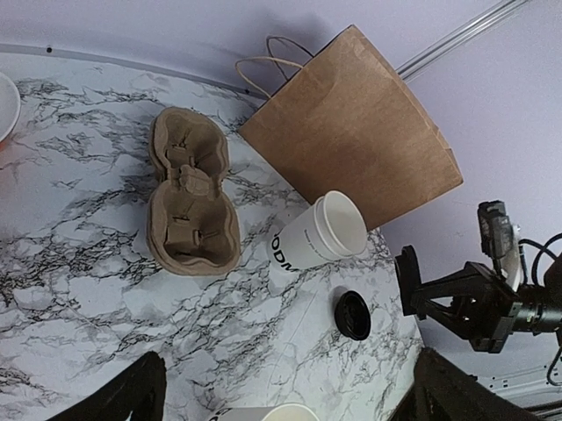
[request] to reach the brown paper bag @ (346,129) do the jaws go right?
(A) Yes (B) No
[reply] A
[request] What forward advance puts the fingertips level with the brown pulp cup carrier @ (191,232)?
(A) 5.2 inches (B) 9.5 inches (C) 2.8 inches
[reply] B
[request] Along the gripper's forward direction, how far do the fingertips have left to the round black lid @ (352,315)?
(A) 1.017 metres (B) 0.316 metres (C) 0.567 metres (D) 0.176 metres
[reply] B
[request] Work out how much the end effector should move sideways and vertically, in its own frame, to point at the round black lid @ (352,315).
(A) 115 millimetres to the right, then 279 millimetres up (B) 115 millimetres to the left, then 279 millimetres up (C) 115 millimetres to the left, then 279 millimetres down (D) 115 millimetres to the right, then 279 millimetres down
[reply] D
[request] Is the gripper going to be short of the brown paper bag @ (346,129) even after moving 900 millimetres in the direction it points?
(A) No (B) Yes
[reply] A
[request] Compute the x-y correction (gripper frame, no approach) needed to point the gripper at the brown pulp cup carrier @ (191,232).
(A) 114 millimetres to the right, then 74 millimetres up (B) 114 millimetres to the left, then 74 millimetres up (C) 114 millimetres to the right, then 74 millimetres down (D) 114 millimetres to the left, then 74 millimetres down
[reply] D
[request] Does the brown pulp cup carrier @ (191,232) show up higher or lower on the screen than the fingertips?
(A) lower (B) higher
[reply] B
